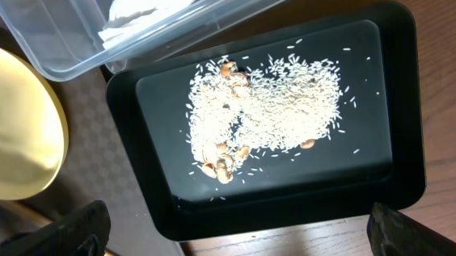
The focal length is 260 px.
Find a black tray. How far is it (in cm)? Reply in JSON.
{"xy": [327, 186], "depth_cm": 29.1}
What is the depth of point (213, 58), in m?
0.26
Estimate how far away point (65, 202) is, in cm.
33.3
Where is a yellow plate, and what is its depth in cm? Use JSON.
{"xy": [23, 123], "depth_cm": 30.5}
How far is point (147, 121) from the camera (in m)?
0.29
